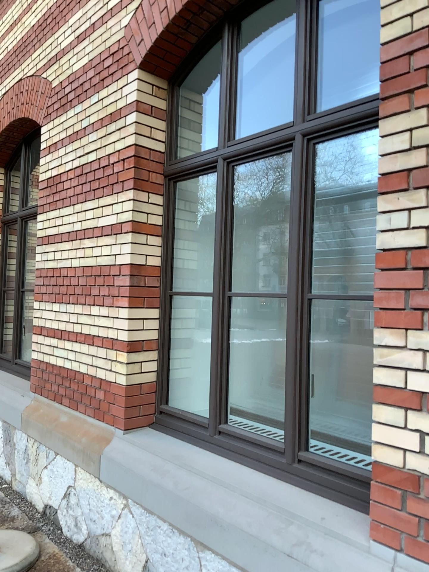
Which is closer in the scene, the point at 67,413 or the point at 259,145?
the point at 259,145

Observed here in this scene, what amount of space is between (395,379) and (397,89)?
1.05m

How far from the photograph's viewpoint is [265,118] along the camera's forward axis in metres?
3.49

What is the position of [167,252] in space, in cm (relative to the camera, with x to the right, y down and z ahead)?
(-31, -19, 323)

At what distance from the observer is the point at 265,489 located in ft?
7.07

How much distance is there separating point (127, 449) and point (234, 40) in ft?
8.26

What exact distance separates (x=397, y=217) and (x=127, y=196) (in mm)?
1950

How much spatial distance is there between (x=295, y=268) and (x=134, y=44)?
6.17 feet

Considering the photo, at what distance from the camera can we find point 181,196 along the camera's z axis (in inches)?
136

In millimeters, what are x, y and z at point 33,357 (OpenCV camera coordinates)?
(-1601, 691, 4203)

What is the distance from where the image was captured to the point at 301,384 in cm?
231

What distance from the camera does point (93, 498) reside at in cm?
309

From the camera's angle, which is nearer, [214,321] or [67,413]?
[214,321]

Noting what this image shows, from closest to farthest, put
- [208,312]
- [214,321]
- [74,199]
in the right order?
[214,321]
[208,312]
[74,199]

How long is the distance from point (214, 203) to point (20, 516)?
2770 millimetres

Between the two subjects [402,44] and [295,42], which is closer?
[402,44]

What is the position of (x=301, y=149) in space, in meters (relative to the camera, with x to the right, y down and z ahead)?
(0.44, -0.65, 2.35)

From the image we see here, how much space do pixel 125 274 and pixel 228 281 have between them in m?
0.75

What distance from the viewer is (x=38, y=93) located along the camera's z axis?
14.5 feet

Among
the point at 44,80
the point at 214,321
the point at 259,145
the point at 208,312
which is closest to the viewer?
the point at 259,145

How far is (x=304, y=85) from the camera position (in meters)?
2.35

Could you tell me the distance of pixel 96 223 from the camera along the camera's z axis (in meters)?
3.44

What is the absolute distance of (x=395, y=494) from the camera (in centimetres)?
165
